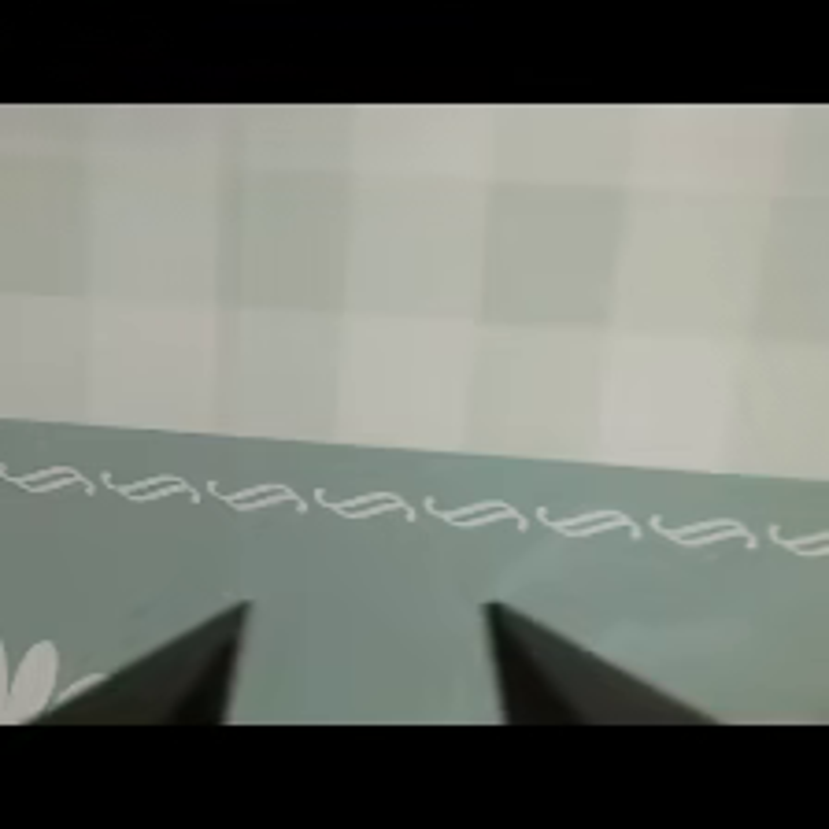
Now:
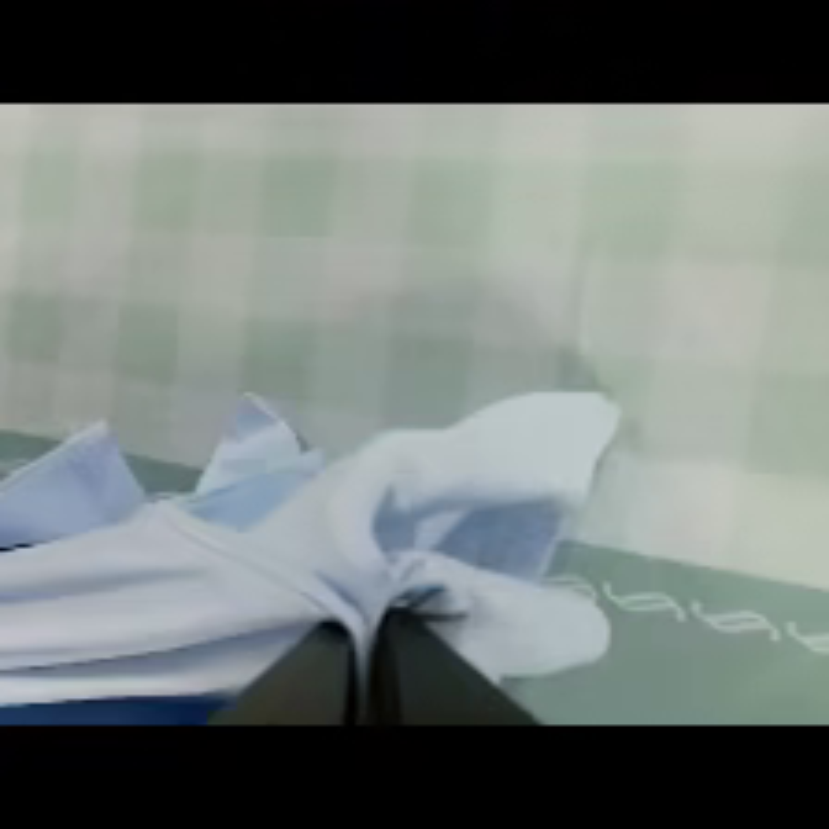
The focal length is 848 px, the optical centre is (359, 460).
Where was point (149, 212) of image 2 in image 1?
out of view
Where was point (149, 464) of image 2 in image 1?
out of view
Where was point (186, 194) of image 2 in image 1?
out of view
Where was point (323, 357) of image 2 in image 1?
out of view
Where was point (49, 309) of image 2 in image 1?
out of view
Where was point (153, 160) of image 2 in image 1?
out of view
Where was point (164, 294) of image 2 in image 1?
out of view
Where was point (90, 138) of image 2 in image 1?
out of view
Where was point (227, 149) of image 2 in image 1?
out of view
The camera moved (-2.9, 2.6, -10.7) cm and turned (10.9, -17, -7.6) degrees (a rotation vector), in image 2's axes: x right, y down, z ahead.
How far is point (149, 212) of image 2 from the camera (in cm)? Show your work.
Match in image 1: out of view, so can't triangulate
Estimated depth ~ 46.5 cm
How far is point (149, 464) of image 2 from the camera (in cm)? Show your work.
Match in image 1: out of view, so can't triangulate
Estimated depth ~ 46.5 cm
